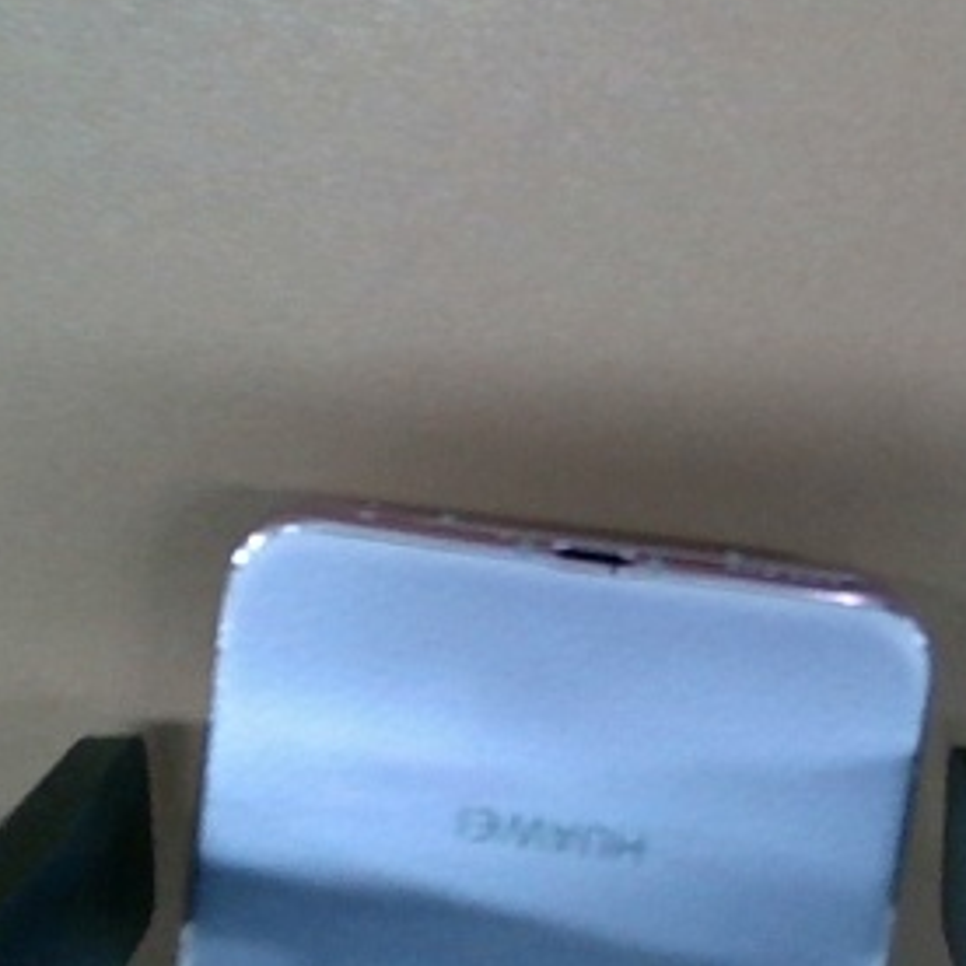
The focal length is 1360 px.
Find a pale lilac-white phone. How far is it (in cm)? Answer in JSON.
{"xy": [551, 824], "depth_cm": 13.9}
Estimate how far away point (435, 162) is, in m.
0.155
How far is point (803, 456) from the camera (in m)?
0.160
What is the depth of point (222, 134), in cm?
15.4
